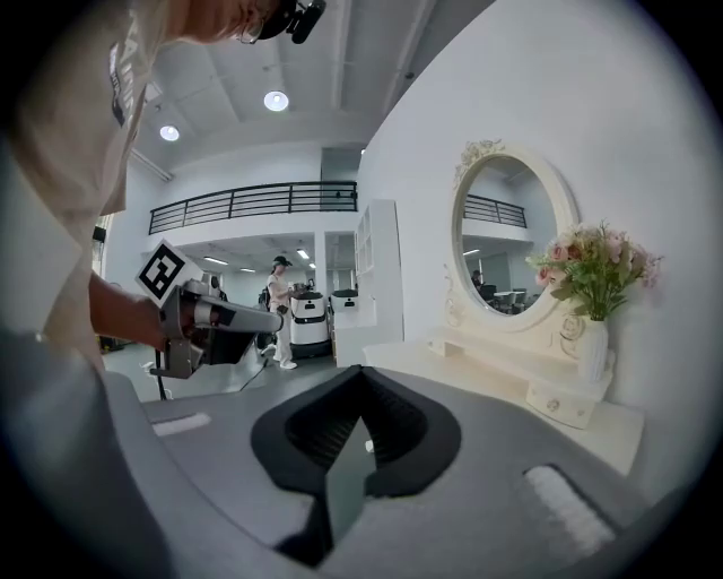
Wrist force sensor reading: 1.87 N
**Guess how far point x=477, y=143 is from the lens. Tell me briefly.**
It's 1.4 ft away.

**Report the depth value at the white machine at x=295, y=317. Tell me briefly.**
About 7.9 ft from the camera.

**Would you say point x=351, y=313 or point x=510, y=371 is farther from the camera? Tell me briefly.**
Point x=351, y=313 is farther.

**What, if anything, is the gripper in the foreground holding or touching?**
The gripper does not appear to be holding or touching any object.

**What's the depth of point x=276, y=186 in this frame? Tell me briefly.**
Close to 9.7 ft.

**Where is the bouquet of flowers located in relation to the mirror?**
Next to the mirror, on its right.

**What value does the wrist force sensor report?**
1.87 N

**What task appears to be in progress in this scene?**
A person appears to be using hand-held grippers beside a dressing table, but the exact task is unclear.

